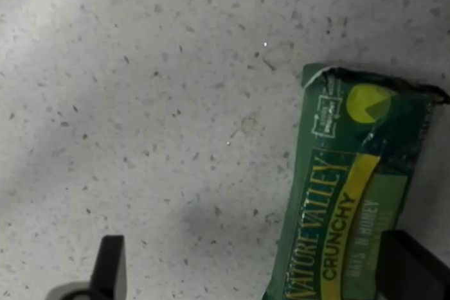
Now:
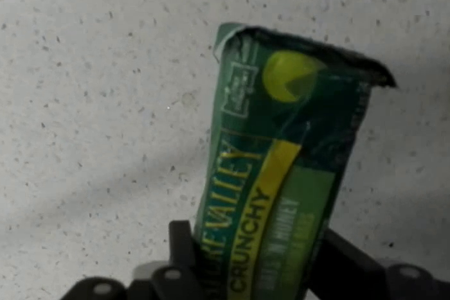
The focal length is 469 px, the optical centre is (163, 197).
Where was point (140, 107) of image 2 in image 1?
[193, 153]
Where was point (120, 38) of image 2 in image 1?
[144, 82]
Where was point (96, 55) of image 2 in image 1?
[123, 111]
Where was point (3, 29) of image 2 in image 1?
[11, 119]
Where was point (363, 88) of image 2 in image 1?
on the gripper
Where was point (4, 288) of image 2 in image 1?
out of view
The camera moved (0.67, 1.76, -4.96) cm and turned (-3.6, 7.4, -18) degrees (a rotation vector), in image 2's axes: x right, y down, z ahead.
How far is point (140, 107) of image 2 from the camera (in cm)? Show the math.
Match in image 1: (193, 153)
Lens distortion: small
Corrected for the turn = (193, 153) rotated by (3.6, -7.4, 18) degrees = (150, 126)
Parallax in y = 126 - 107 = 19 px
Pixels from centre = 126 - 197 = -71 px
Depth = (focal length · move down - pixels from centre · move ahead) / parallax = (469 · 1.76 - (-71) · (-4.96)) / 19 = (825.44 - 352.16) / 19 = 473.28 / 19 = 24.9 cm
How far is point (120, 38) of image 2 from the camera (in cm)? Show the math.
Match in image 1: (144, 82)
Lens distortion: small
Corrected for the turn = (144, 82) rotated by (3.6, -7.4, 18) degrees = (125, 40)
Parallax in x = 125 - 120 = 5 px, too small to triangulate
Estimated depth ≈ 23.4 cm
